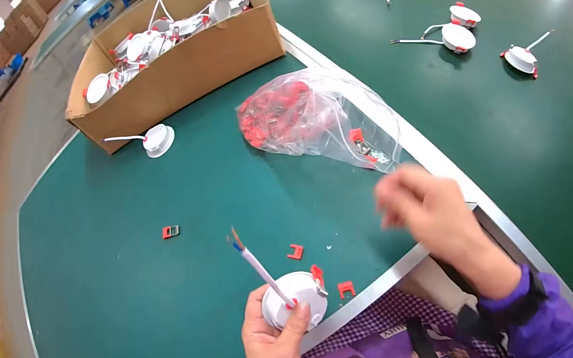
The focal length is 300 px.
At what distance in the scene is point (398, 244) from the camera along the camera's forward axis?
1.190 ft

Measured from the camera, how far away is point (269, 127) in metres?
0.460

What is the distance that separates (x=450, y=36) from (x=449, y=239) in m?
0.444

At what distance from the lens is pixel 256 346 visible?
0.851 ft

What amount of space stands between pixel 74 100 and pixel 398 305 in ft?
2.503

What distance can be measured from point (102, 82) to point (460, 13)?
0.811 m

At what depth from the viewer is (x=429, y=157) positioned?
15.57 inches

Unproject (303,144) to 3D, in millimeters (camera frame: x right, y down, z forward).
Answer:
(25, -51, 440)

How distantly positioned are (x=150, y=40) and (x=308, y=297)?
2.314 ft

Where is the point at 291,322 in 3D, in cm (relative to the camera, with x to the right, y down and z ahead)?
(0.1, 14.0, 26.8)

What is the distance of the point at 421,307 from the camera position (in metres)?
0.420

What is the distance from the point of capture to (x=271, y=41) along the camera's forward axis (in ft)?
1.682

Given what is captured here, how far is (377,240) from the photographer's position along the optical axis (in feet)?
1.218

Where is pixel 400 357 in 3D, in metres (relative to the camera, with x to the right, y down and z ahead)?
(0.150, 0.252, 0.337)

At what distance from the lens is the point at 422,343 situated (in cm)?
34.5

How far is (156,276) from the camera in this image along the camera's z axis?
0.438m
